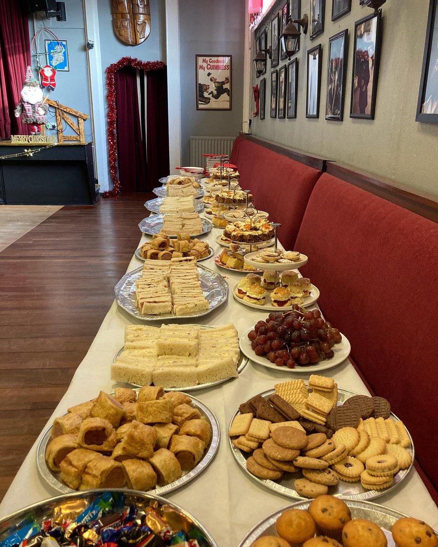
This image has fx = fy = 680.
Prompt: Find the distance between the muffin at (329, 516) and the camera. I need it in metres.
Response: About 1.15m.

Prompt: Give the 3D distance separating the bunch of red grapes at (294, 338) and the biscuit platter at (326, 437). I need it in metres.
Response: Just about 0.34m.

Prompt: How far do you reckon the muffin at (329, 516) is from the silver serving tray at (341, 484)? I need it in metres.
Response: Somewhere around 0.14m.

Prompt: How far away does the silver serving tray at (341, 484) sit from the point where this was shot? I need it in metres.
Response: The camera is 1.28m from the silver serving tray at (341, 484).

Prompt: Which has the larger depth value, the bunch of red grapes or the surface at (367, 418)?
Response: The bunch of red grapes is further.

Prompt: farther from camera: the surface at (343, 454) or the surface at (435, 310)?
Response: The surface at (435, 310) is farther.

Prompt: How far is the surface at (367, 418) to the surface at (435, 310)? I need it in metres.
Response: 0.38m

